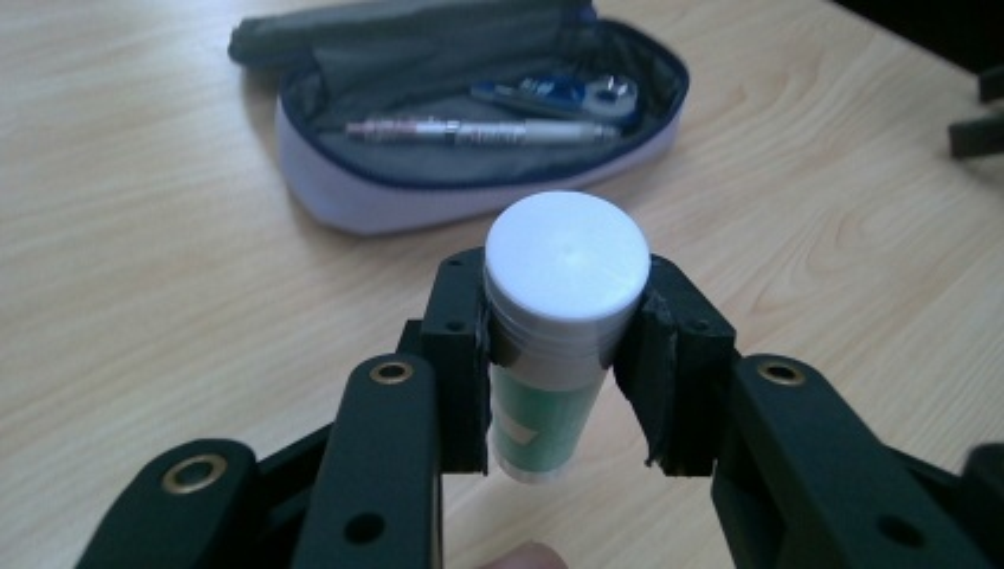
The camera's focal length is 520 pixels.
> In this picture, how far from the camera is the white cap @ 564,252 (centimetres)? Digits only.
9.2
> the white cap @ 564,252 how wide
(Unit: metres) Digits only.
0.028
